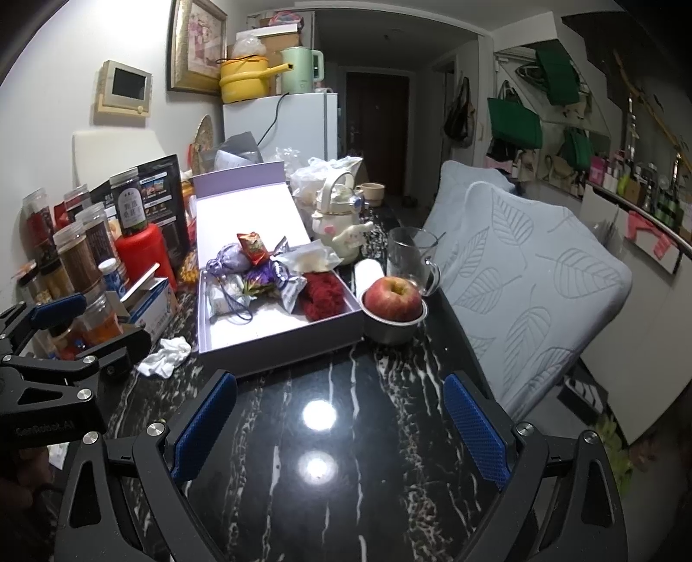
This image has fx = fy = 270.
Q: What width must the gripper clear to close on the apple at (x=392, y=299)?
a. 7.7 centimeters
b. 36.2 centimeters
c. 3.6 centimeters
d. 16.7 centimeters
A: a.
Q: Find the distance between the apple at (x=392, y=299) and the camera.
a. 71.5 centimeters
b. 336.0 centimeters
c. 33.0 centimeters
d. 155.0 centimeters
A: c.
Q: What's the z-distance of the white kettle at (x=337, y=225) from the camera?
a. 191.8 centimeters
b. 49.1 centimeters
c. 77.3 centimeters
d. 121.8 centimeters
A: b.
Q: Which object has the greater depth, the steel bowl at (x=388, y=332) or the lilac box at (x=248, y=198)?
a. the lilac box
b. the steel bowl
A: a.
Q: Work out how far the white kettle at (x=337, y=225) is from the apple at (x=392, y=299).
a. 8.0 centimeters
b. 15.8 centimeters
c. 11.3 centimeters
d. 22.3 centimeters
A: d.
